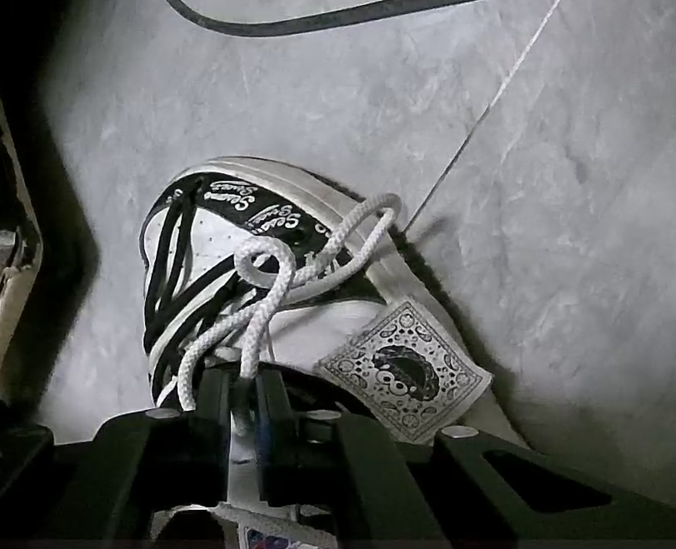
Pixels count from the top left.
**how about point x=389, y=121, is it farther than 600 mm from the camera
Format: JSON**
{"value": false}

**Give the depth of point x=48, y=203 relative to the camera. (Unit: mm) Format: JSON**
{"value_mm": 521}

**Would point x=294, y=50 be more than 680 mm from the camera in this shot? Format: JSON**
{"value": false}

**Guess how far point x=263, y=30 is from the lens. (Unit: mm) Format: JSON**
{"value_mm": 332}

